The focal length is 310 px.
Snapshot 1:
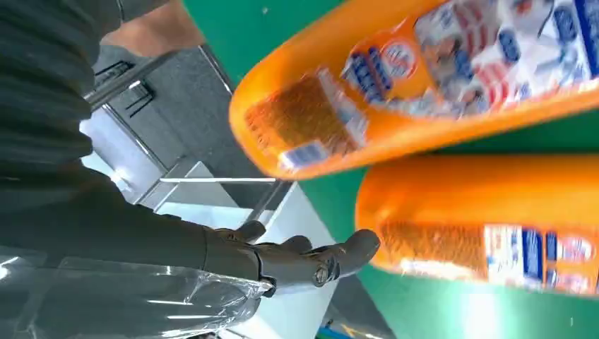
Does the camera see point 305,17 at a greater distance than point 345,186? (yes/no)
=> no
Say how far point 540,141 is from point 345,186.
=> about 15.4 cm
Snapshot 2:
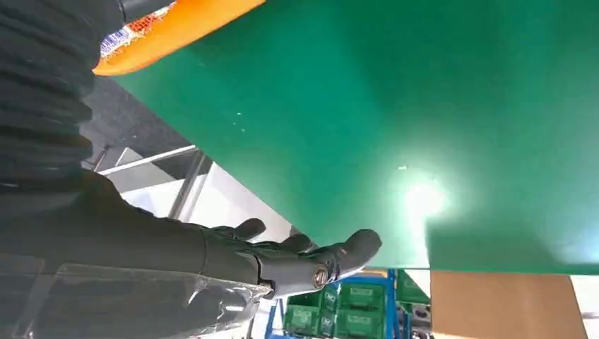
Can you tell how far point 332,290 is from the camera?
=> about 210.4 cm
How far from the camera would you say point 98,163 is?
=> about 168.4 cm
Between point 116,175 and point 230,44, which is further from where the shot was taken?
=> point 116,175
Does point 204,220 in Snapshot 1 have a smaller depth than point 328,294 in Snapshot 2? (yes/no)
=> yes
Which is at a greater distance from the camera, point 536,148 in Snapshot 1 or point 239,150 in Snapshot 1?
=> point 239,150 in Snapshot 1
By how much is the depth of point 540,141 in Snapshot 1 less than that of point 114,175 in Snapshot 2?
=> 138.1 cm
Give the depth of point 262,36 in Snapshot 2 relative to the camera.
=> about 21.8 cm
